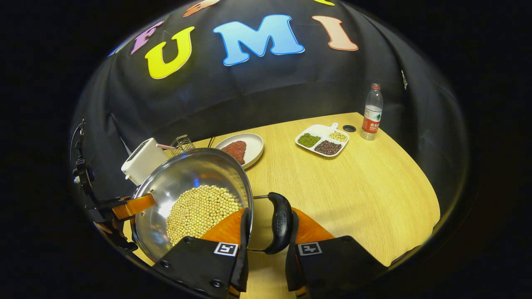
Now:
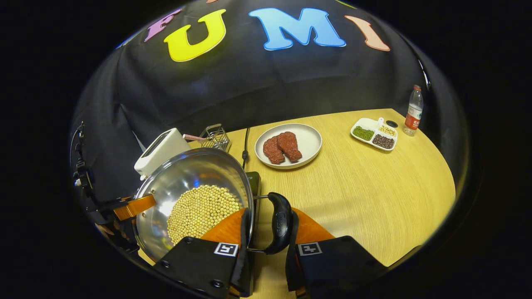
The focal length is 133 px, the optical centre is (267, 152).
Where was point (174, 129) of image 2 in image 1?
[152, 139]
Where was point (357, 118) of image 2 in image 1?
[310, 124]
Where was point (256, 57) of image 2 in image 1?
[218, 71]
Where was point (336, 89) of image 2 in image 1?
[291, 98]
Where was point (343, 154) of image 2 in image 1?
[281, 161]
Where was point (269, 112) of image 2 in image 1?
[229, 122]
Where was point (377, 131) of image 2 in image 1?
[324, 137]
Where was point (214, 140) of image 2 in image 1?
[181, 148]
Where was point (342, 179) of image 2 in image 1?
[272, 184]
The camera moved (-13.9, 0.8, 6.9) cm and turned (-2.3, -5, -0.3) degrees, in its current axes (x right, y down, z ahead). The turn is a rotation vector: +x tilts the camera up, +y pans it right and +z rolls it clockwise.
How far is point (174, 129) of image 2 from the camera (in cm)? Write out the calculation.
Match in image 1: (152, 139)
Lens distortion: too large to triangulate
Estimated depth ≈ 38.2 cm
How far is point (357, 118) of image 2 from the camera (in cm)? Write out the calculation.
Match in image 1: (310, 124)
Lens distortion: too large to triangulate
Estimated depth ≈ 45.9 cm
